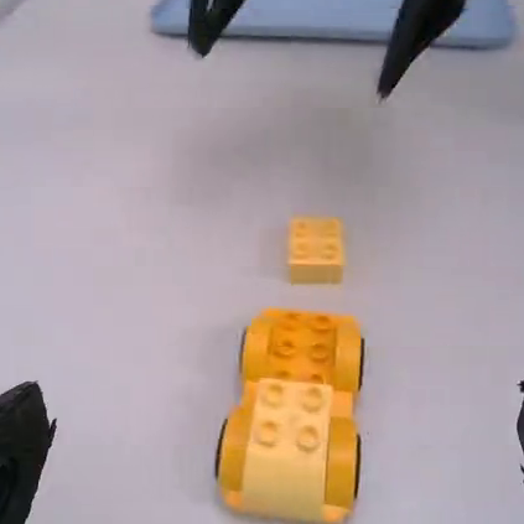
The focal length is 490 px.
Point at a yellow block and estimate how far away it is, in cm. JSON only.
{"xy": [284, 486], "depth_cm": 18.8}
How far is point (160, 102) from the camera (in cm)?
43.1
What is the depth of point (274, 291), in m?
0.289
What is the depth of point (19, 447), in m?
0.085
